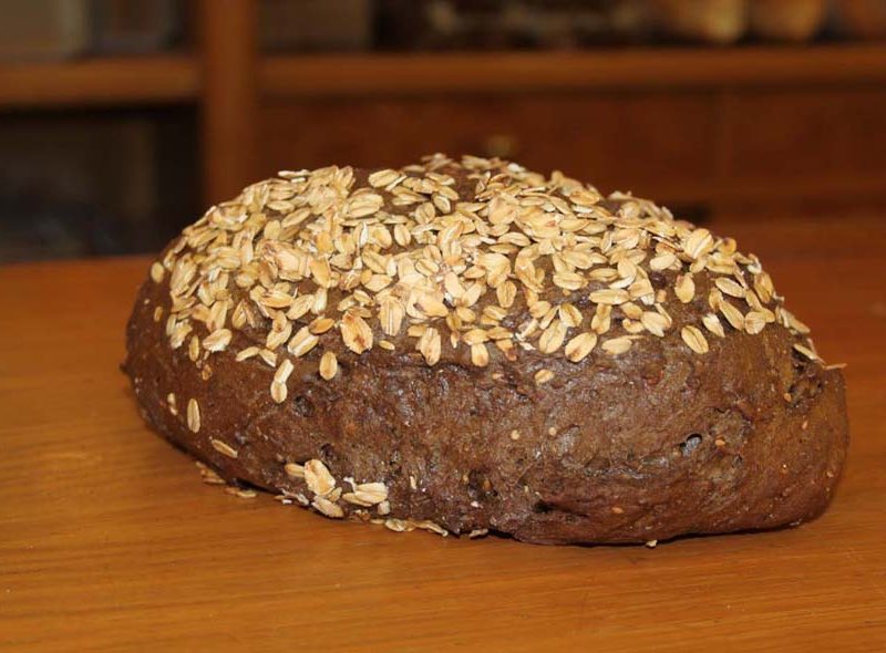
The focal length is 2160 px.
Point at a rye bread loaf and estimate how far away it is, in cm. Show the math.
Position in the image: (484, 360)
Edge pixels: (135, 304), (844, 410)
Size in the image = √((844 − 135)² + (410 − 304)²) = 717 px
Physical size ≈ 20.5 cm
Depth = focal length × physical size / size in the image = 2160 × 20.5 / 717 = 61.8 cm
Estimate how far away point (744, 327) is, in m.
0.62
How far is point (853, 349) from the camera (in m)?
0.78
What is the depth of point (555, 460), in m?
0.60
